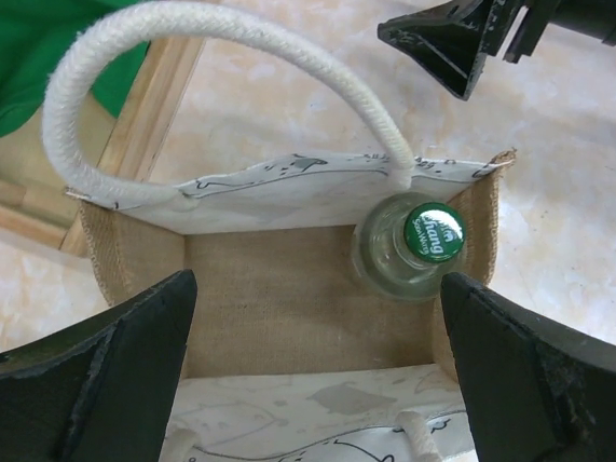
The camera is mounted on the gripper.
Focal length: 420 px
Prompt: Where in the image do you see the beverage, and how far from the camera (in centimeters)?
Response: [419, 249], 17.9 centimeters

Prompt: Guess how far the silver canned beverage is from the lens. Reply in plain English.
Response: I can't spot any silver canned beverage.

